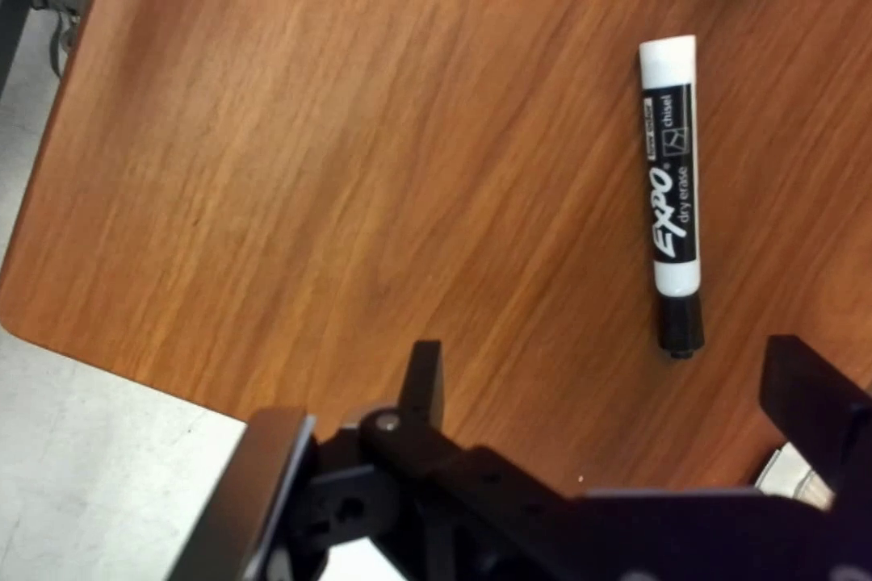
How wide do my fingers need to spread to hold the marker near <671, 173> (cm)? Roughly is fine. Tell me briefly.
The marker near <671, 173>: about 2 centimetres.
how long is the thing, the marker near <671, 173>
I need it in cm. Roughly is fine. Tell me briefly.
Probably 12 centimetres.
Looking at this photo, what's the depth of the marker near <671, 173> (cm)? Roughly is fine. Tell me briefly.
Roughly 21 centimetres from the viewpoint.
